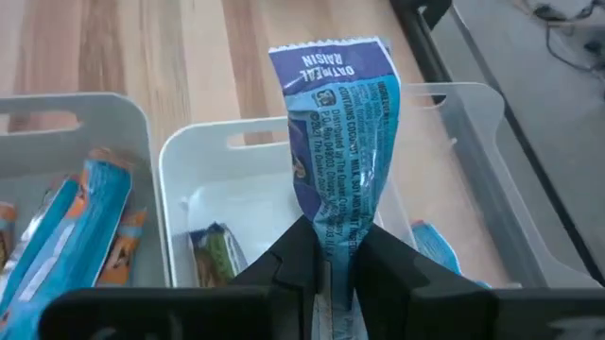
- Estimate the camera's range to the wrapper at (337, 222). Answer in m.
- approximately 0.078 meters
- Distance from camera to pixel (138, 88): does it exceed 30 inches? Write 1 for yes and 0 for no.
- 0
